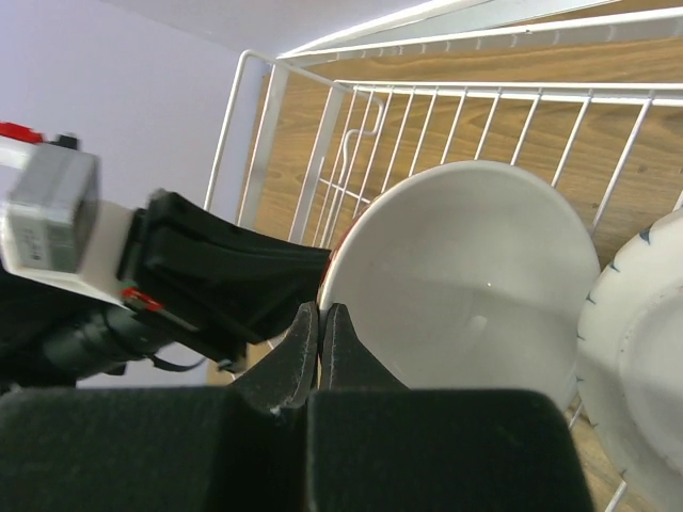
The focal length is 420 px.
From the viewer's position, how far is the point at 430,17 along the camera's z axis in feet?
1.184

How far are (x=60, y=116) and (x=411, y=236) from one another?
68.7 centimetres

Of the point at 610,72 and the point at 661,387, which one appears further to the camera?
the point at 610,72

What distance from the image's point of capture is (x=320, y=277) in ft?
0.811

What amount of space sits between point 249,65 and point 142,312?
0.659 meters

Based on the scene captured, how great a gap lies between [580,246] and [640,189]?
80mm

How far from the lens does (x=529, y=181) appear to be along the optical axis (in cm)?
14.8

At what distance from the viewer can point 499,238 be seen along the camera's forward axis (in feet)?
0.573

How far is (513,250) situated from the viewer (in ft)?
0.574

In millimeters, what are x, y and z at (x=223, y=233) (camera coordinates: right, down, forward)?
(-67, -14, 231)

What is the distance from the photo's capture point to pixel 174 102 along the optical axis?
70.3 centimetres

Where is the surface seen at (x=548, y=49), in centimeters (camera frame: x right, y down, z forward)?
(12.6, -12.9, 25.6)

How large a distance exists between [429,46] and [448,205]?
246 mm

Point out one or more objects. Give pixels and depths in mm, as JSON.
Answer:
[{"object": "white ribbed bowl", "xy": [640, 352], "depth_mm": 124}]

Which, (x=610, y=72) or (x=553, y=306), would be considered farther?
(x=610, y=72)

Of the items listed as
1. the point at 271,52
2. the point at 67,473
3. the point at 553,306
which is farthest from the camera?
the point at 271,52

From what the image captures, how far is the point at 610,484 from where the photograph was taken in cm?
20.3

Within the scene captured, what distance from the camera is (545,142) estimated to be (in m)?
0.251
